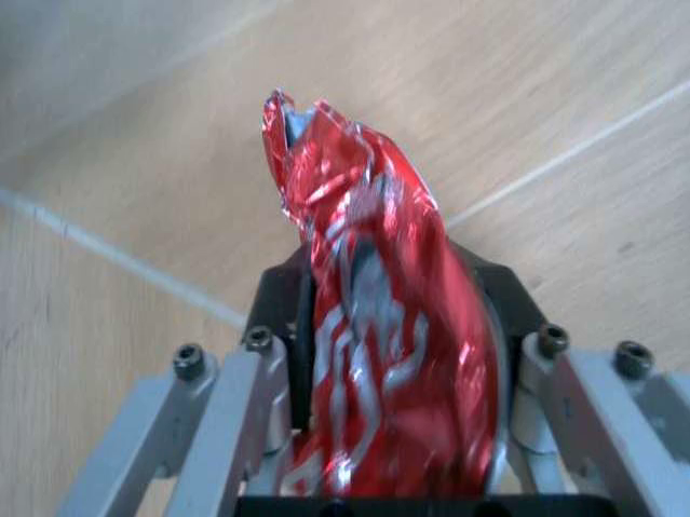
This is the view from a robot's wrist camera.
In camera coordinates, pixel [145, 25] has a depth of 212mm.
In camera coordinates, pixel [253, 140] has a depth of 175mm.
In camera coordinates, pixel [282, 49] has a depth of 185mm.
